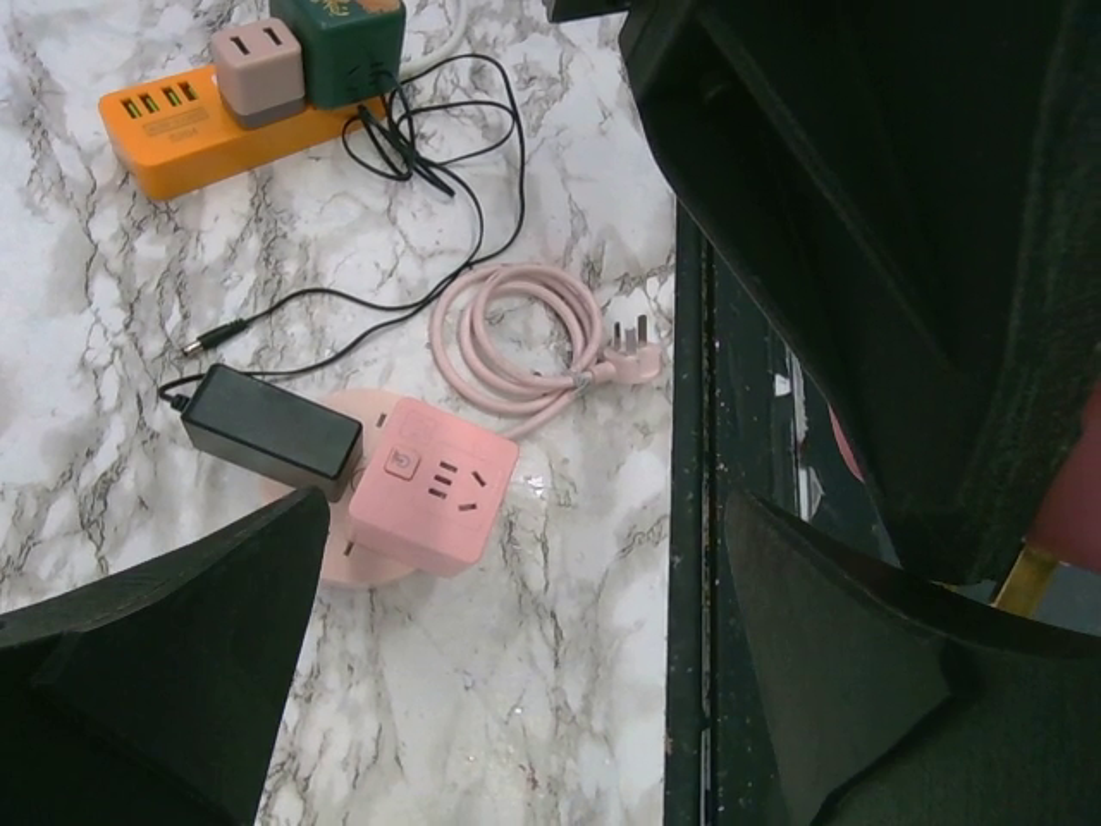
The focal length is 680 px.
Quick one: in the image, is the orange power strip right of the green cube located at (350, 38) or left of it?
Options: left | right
left
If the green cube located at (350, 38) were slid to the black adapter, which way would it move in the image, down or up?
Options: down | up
down
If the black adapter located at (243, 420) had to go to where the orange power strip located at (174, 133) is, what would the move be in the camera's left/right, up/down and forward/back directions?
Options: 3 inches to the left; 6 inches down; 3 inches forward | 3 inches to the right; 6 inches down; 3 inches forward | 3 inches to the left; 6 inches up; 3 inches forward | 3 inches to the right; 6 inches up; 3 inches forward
3 inches to the left; 6 inches up; 3 inches forward
